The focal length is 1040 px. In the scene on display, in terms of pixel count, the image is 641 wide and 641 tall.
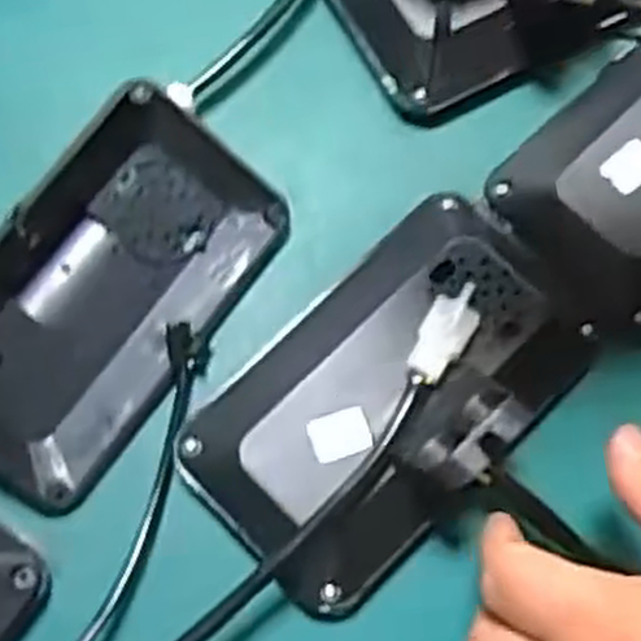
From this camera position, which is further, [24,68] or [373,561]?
[24,68]

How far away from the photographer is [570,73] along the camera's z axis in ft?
1.509

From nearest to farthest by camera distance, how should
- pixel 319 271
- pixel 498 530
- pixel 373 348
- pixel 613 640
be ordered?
pixel 613 640 < pixel 498 530 < pixel 373 348 < pixel 319 271

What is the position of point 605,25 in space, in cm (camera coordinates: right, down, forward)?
(12.4, -12.8, 45.7)

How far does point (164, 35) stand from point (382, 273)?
0.167 meters

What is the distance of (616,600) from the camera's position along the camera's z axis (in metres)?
0.311

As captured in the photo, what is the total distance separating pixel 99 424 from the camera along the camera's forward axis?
1.331ft

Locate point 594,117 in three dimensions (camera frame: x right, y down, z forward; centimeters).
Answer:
(11.4, -8.4, 43.6)

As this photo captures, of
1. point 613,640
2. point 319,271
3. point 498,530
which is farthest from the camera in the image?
point 319,271

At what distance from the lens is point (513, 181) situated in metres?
0.430

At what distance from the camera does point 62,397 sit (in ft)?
1.344

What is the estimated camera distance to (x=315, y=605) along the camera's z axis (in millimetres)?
387

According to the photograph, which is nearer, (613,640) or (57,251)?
(613,640)

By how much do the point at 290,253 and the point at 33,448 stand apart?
0.133m

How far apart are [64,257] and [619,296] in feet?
0.725

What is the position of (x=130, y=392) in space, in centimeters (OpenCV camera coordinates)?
(-7.5, 2.9, 41.0)

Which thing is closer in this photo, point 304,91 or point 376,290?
point 376,290

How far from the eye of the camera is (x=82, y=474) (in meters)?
0.399

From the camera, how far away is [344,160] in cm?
45.9

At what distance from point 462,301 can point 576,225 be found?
6.7 cm

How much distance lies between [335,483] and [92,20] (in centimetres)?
24.6

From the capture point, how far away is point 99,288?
420mm

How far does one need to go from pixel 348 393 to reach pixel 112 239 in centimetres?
11.7
